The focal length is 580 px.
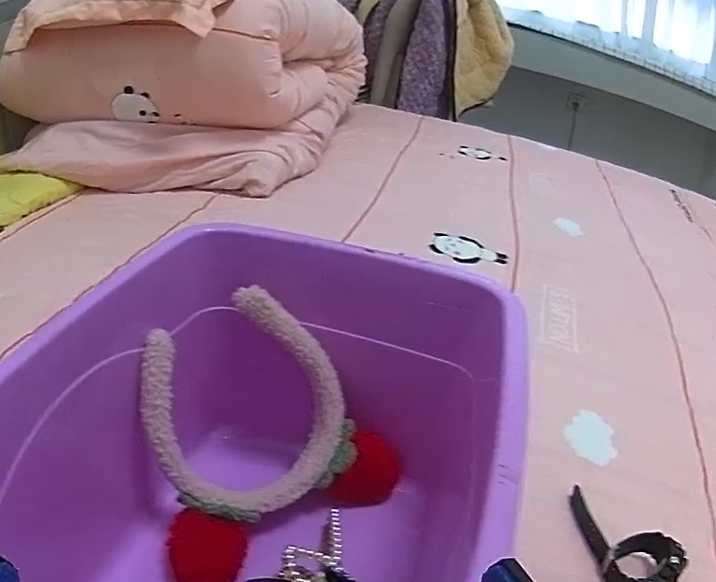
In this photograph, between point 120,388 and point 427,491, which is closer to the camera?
point 120,388

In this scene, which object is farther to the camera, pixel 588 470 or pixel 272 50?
pixel 272 50

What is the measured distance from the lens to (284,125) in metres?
1.083

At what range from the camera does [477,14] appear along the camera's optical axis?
1736mm

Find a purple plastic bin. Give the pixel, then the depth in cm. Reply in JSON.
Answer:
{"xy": [508, 375], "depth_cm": 29.5}

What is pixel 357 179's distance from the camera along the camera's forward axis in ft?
3.688

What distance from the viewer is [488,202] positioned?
1.081m

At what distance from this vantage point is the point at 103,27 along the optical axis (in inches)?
34.28

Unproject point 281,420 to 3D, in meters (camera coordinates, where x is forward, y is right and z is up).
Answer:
(0.475, -0.065, -0.110)

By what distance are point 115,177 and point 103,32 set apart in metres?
0.276

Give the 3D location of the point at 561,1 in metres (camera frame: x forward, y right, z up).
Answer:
(2.536, 1.084, 1.504)

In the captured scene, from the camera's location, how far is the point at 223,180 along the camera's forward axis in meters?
0.978

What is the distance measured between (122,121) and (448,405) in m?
0.844

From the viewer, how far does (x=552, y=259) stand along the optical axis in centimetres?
89.3

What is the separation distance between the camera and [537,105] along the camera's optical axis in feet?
9.129

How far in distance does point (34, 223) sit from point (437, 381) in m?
0.756

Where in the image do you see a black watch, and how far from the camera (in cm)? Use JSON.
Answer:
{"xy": [639, 563], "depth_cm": 40.5}

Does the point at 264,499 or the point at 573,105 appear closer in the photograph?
the point at 264,499

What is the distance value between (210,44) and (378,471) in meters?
0.753

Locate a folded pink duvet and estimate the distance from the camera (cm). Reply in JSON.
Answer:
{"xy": [186, 67], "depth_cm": 89.5}
